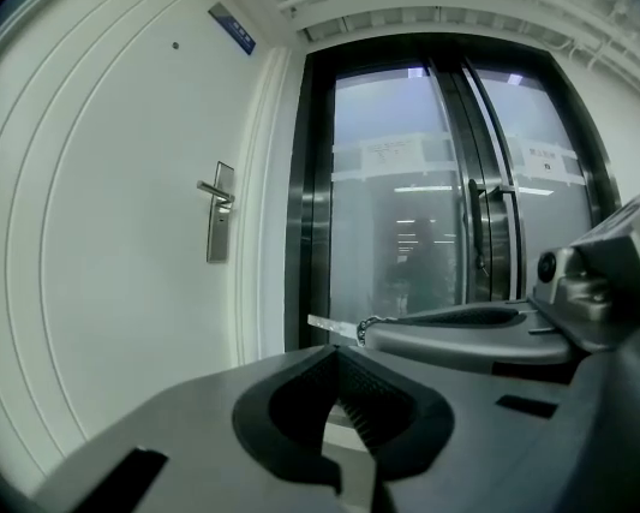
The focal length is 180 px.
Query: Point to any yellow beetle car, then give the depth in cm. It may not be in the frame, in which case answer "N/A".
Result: N/A
Query: So how far away from us is the spot at <187, 148> in this picture? Tell me briefly.
Result: 42.2 cm or so.
